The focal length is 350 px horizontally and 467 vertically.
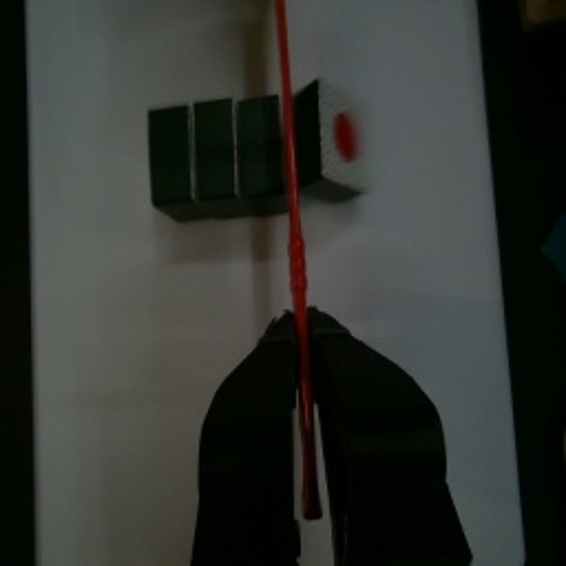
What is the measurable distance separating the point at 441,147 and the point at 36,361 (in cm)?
23.9

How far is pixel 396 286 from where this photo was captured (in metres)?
0.179

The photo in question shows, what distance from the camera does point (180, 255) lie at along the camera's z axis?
0.619ft

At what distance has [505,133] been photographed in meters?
0.175

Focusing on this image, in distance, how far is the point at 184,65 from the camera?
0.190 m

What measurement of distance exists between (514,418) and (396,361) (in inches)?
2.45

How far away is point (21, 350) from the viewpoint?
192 mm

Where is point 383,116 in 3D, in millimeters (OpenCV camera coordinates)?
(52, -66, 181)

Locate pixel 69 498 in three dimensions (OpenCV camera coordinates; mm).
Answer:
(-121, 90, 191)

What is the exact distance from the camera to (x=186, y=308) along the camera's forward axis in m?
0.188

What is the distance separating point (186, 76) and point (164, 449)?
154 millimetres

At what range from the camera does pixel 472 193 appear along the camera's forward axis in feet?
0.580

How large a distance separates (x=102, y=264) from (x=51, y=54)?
0.096 m

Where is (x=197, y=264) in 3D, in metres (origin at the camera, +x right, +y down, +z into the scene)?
(-0.047, -0.008, 0.188)

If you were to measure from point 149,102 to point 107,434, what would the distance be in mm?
140

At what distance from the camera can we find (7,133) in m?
0.193

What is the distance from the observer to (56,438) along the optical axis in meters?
0.193

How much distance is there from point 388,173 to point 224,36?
0.105 m
